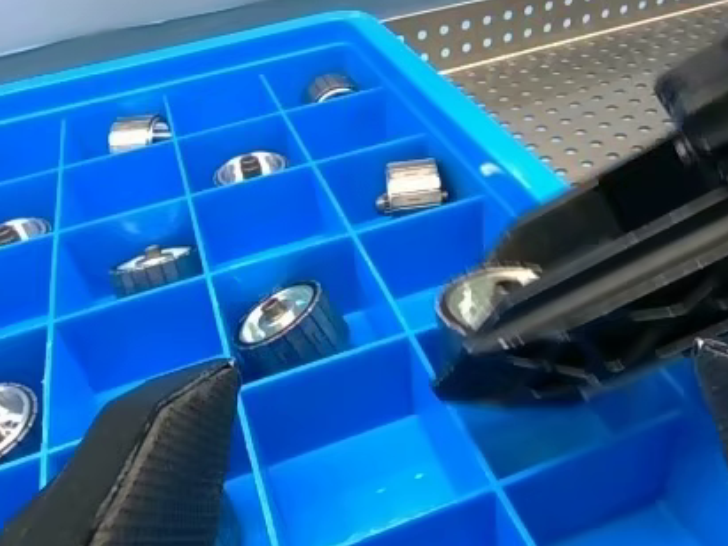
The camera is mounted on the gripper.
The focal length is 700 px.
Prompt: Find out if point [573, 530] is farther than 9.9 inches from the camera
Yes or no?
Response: No

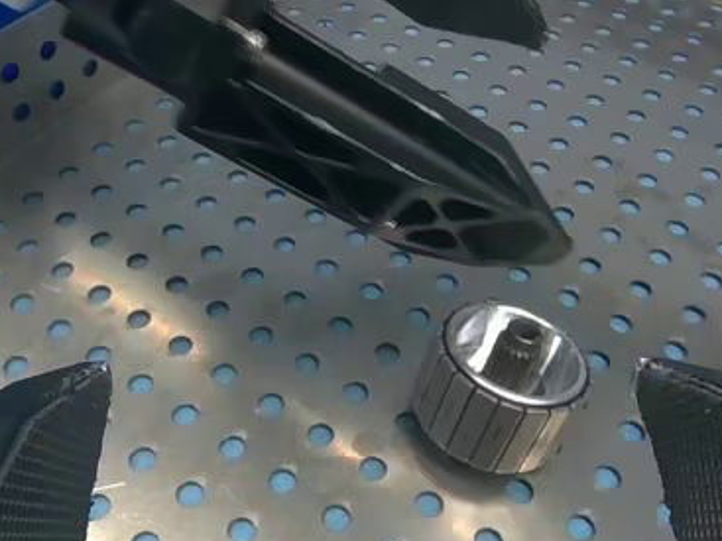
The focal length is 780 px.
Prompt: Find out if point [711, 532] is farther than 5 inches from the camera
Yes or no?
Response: No

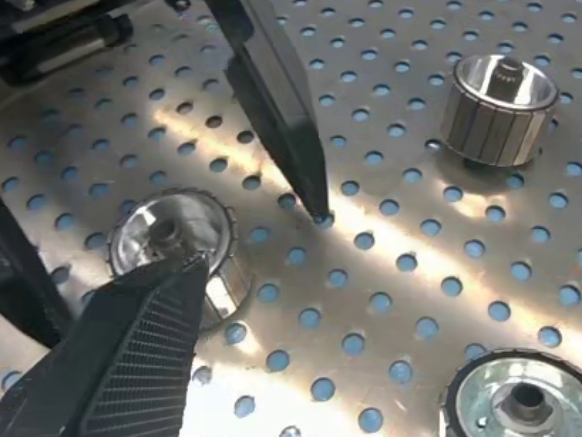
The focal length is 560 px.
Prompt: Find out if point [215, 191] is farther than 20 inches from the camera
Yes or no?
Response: No

